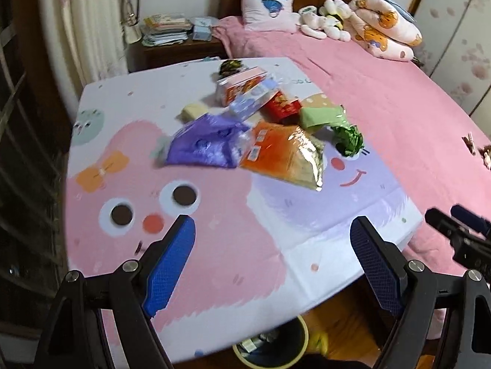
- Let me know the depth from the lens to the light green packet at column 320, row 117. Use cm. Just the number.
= 48.3
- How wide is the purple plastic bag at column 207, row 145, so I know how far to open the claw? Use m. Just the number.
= 0.096
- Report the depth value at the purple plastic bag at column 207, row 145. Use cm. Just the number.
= 39.4
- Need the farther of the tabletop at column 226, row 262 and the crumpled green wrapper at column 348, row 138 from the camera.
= crumpled green wrapper
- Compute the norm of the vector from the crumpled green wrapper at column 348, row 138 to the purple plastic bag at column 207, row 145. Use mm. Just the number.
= 305
